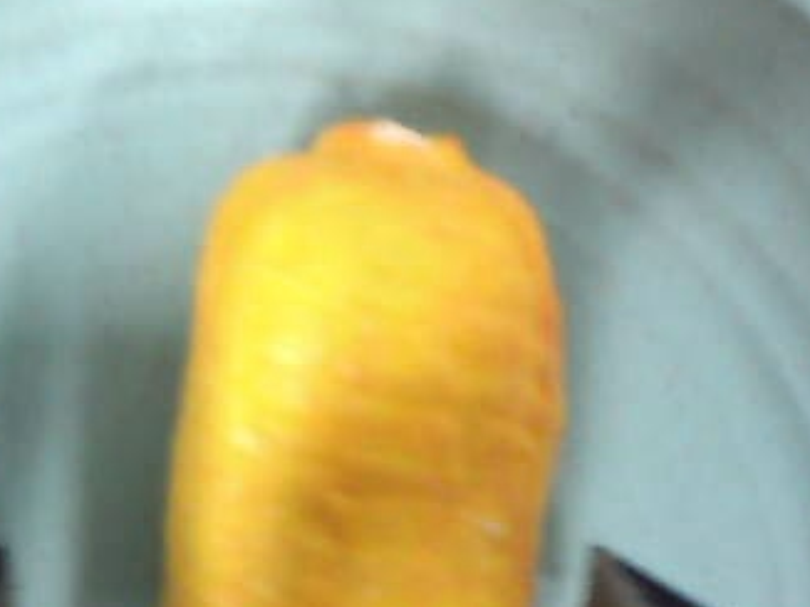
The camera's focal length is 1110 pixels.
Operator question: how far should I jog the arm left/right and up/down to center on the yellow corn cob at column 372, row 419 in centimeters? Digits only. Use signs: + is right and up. [0.7, 3.1]
